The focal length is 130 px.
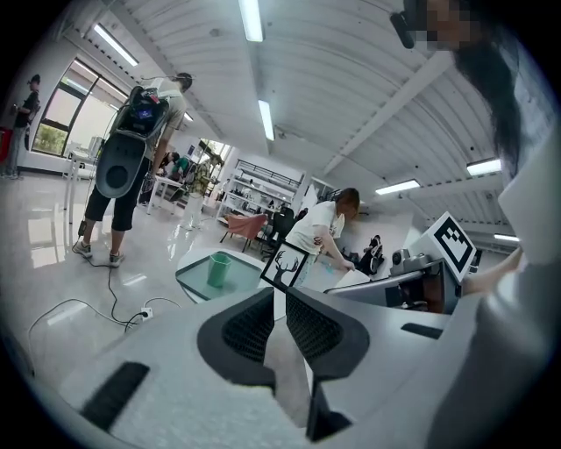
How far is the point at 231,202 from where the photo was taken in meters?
3.735

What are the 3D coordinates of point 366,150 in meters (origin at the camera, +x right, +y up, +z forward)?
(1.741, 1.487, 2.199)

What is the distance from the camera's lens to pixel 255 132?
124.82 inches

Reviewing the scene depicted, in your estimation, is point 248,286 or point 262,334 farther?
point 248,286

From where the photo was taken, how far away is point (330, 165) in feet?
11.038

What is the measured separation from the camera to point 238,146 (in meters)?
3.937

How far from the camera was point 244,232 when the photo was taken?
253.1cm

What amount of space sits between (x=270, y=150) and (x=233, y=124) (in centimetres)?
136.2

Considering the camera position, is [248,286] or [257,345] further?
[248,286]

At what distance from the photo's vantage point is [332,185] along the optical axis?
410.5 centimetres

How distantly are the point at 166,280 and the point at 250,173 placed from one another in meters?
3.676

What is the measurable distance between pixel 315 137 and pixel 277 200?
1.987 metres

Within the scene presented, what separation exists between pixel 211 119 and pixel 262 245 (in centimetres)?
390.8

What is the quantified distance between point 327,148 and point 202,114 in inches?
133.98

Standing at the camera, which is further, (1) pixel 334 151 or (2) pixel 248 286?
(1) pixel 334 151

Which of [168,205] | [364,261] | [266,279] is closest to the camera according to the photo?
[266,279]

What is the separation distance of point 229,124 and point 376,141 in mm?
3673

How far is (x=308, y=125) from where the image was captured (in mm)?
2296

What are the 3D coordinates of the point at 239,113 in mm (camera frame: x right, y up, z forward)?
(-957, 2577, 2488)

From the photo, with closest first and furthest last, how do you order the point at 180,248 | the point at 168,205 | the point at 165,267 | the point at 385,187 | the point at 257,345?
the point at 257,345 → the point at 165,267 → the point at 180,248 → the point at 385,187 → the point at 168,205

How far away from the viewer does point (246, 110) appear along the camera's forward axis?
2.338 meters

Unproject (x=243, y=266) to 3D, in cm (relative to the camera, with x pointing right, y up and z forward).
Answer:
(-18.2, -20.7, 61.4)

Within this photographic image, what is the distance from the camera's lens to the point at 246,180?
3.933m
